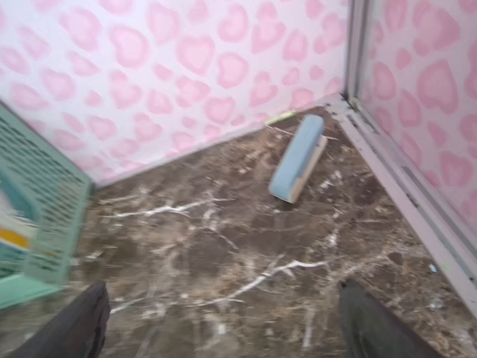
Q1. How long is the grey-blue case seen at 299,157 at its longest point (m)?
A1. That's around 0.151 m.

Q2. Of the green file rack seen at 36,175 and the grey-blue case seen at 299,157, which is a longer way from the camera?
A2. The green file rack is further away.

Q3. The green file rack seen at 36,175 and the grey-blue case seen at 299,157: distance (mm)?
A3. Best guess: 517 mm.

